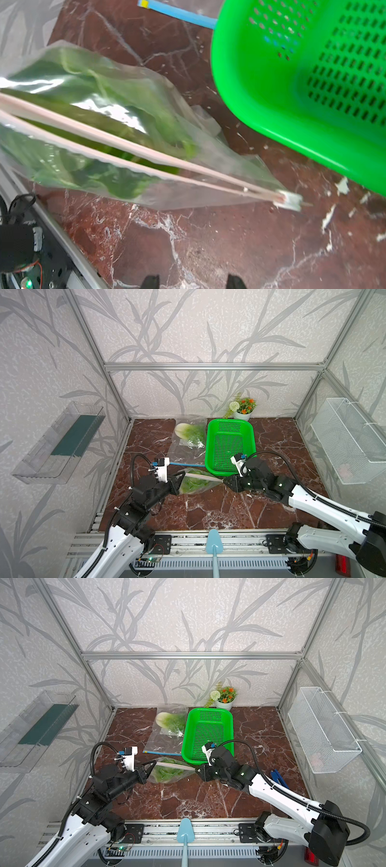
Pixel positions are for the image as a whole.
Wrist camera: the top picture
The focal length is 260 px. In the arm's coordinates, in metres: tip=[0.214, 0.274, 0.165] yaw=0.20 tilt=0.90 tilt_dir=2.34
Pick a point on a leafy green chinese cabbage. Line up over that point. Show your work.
Leafy green chinese cabbage: at (85, 94)
Spot straight below the gripper: (297, 245)
Gap right in the image ≈ -0.080 m
Gap up in the image ≈ 0.091 m
Image right, in the arm's axes = (cos(yaw), sin(yaw)) = (cos(0.20), sin(0.20)) = (0.980, 0.199)
Image up, in the arm's axes = (-sin(yaw), cos(yaw)) = (-0.199, 0.980)
Move = gap right · image right + gap up · image up = -0.080 · (0.980, 0.199) + 0.091 · (-0.199, 0.980) = (-0.097, 0.073) m
New position = tip + move = (0.214, 0.274) + (-0.097, 0.073) = (0.117, 0.347) m
Length of the move = √((-0.097)² + 0.073²) = 0.121 m
Lined up before the move (within 0.02 m)? 0.121 ≥ 0.02, so no
